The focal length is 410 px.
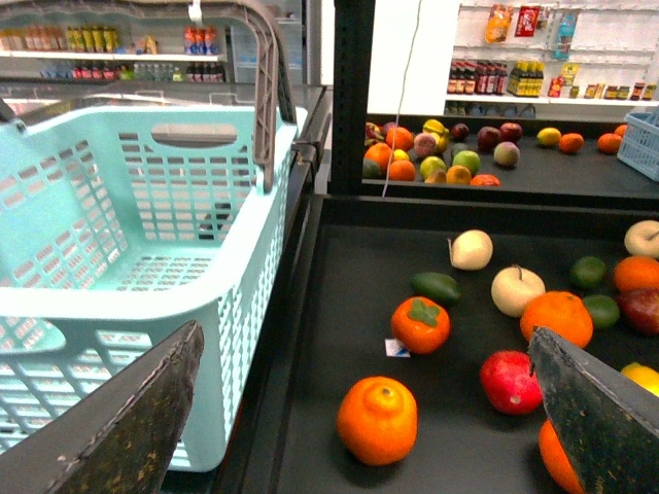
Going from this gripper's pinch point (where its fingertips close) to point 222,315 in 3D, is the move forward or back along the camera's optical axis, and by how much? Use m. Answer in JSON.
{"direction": "forward", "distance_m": 0.107}

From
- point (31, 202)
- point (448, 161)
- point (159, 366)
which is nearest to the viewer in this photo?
point (159, 366)

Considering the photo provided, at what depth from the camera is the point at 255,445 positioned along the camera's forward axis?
16.29 inches

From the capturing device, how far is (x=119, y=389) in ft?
0.242

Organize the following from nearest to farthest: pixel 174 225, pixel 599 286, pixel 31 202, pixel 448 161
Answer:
1. pixel 31 202
2. pixel 174 225
3. pixel 599 286
4. pixel 448 161

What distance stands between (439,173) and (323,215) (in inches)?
14.69

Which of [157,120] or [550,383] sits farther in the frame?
[157,120]

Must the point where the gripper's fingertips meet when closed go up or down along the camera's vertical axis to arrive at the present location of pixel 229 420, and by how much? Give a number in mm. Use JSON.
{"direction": "down", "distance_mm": 93}

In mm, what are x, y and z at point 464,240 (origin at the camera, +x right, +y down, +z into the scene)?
(274, -24, 830)

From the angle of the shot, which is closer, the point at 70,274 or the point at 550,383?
the point at 550,383

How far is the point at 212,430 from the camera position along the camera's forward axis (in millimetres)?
260

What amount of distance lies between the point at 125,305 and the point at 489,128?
5.439 feet

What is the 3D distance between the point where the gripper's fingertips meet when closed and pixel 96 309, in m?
0.121

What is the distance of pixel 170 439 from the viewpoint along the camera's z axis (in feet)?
0.283

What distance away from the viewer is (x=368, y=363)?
616 millimetres

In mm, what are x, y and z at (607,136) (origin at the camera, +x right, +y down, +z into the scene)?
(1112, -463, 1630)

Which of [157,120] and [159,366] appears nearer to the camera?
[159,366]

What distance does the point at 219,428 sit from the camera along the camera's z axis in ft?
0.866

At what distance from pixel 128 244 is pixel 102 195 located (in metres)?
0.074

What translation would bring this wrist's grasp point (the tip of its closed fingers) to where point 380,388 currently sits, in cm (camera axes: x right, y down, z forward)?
(5.0, 13.5, 36.9)

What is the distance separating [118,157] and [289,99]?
0.264 meters

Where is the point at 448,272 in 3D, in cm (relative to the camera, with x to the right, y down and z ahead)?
(24.3, 4.1, 83.8)

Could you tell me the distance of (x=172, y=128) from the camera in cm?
46.4

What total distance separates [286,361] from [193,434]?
0.837 ft

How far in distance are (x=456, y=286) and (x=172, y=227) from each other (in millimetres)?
475

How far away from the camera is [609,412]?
76 millimetres

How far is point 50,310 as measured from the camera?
164mm
